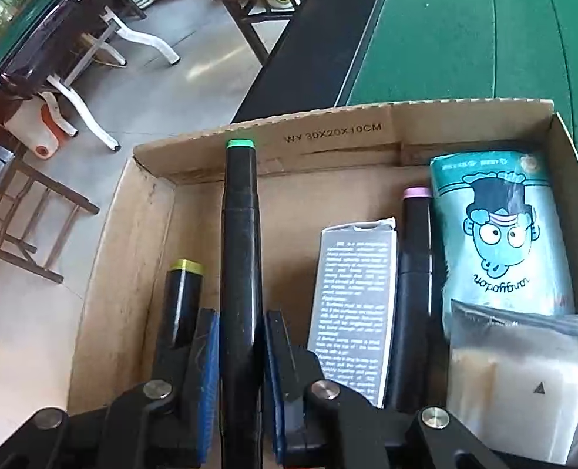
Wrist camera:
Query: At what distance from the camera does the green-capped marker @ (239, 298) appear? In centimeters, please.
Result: ~12.3 centimeters.
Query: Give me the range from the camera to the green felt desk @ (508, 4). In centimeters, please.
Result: ~18.6 centimeters.
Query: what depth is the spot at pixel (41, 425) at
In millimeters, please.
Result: ~59 millimeters.
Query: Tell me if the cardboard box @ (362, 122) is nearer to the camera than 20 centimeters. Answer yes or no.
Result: Yes.
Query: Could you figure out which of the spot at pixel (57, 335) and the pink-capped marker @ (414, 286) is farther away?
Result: The spot at pixel (57, 335).
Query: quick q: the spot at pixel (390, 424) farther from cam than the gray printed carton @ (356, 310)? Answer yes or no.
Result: No.
